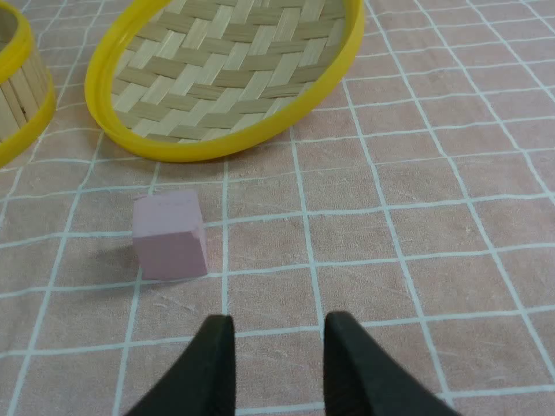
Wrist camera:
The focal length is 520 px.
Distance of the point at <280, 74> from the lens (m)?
0.391 m, roughly.

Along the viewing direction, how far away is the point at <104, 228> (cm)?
31.8 cm, roughly.

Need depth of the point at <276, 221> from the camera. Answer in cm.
Estimated at 31.3 cm.

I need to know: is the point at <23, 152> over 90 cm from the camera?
Nope.

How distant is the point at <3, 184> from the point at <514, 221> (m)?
roughly 0.330 m

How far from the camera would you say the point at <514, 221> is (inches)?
It's about 11.9 in away.

